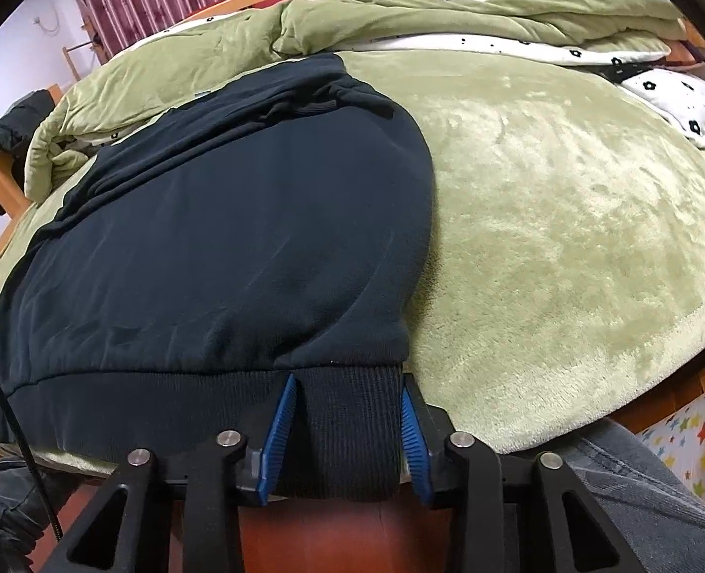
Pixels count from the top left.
In this image, the depth of the spot at pixel [452, 472] is roughly 6 cm.
From the lens, the spot at pixel [423, 422] is about 8 cm away.
In camera coordinates, the spot at pixel [394, 55] has a depth of 41 cm.
The spot at pixel [524, 200] and the spot at pixel [165, 330] differ in depth, and the closer of them is the spot at pixel [165, 330].
